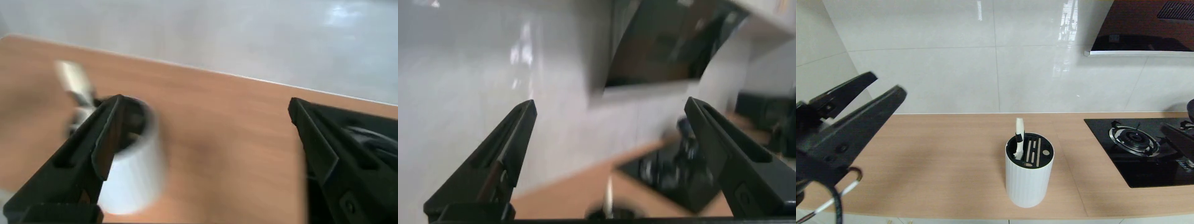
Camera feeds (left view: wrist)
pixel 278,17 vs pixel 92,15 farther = pixel 92,15
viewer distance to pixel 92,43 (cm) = 82.8
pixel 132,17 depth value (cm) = 71.5
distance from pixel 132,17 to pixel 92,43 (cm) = 22.5
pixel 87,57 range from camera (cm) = 81.5
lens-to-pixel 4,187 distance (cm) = 50.5
